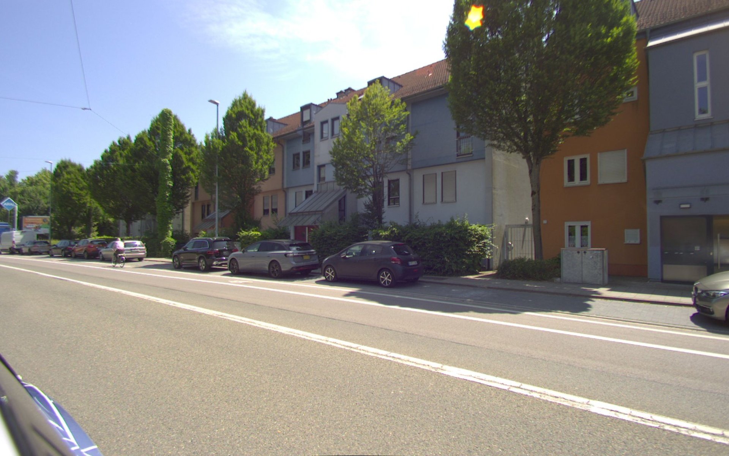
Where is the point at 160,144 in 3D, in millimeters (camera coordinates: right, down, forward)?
(-16126, -6468, 30831)

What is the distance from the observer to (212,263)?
18.7 m

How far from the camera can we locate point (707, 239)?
11191 mm

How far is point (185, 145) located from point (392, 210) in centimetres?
2129

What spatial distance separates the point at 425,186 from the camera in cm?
2001

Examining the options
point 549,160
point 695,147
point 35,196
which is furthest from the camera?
point 35,196

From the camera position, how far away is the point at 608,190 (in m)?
15.1

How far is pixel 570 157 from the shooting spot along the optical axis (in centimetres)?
1606

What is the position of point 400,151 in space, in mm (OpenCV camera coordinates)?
(2293, -4042, 20833)

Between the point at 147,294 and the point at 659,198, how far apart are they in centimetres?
1557

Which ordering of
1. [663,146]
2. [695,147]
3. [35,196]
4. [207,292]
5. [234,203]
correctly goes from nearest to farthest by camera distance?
[207,292]
[695,147]
[663,146]
[234,203]
[35,196]

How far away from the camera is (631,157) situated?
14562 millimetres

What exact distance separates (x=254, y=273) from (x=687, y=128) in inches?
654

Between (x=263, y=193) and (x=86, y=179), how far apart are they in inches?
1010

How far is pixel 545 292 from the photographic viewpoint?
35.0ft

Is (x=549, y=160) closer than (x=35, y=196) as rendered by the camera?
Yes

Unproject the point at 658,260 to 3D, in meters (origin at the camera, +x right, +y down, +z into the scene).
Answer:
(9.44, 1.02, 11.92)

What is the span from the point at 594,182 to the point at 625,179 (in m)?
1.04

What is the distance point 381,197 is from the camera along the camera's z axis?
60.9 feet

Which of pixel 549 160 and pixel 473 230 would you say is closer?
pixel 473 230

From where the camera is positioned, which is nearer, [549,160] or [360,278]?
[360,278]

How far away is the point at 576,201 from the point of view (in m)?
15.8

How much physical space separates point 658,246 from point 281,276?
519 inches
